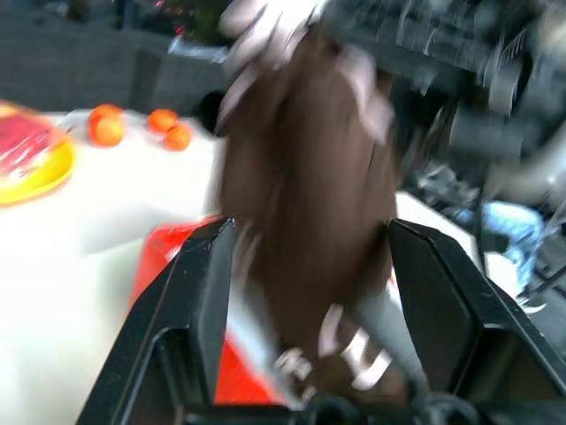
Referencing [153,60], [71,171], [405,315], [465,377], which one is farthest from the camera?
[153,60]

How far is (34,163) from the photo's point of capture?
41.4 cm

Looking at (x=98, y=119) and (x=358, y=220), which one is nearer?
(x=358, y=220)

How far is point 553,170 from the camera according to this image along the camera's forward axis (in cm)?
12.5

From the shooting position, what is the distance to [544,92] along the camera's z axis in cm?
11.3

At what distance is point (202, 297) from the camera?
0.215 ft

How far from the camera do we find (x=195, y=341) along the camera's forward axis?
0.061 metres

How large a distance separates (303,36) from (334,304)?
0.289ft

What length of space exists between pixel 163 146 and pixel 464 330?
0.600 m

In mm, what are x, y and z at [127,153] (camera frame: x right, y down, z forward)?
(-239, -92, 537)

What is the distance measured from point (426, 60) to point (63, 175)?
43.7 cm

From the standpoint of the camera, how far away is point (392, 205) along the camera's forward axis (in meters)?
0.105

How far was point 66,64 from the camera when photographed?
1.746ft

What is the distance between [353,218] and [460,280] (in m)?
0.036

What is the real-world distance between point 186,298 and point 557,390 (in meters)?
0.062

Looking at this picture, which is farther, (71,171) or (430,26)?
(71,171)

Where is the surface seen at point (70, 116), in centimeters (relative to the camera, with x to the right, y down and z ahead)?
(-34.7, -15.9, 56.5)

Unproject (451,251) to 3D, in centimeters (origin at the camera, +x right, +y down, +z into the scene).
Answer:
(3.6, 0.8, 7.5)

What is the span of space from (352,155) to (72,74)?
602 mm

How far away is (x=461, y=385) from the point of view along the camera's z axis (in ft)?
0.216

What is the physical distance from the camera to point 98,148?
1.708 ft

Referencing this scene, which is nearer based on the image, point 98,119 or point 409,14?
point 409,14

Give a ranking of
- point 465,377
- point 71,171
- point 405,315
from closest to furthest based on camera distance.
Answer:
point 465,377
point 405,315
point 71,171
